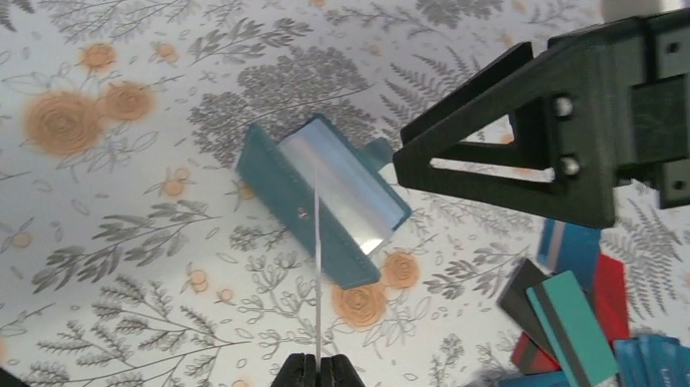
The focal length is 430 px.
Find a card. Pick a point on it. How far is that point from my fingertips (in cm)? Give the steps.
Where the fingertips would meet: at (319, 377), depth ≈ 9.5 cm
Card: at (557, 297), depth ≈ 34.1 cm
Forward = object depth - fingertip depth = 34.1 - 9.5 = 24.6 cm
Right of the fingertips ≈ 19.4 cm
Down from the fingertips ≈ 2.6 cm
Distance = √(forward² + right² + down²) = √(24.6² + 19.4² + 2.6²) = 31.4 cm
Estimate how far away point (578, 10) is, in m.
0.50
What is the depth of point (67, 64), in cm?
28.2
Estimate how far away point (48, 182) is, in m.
0.25
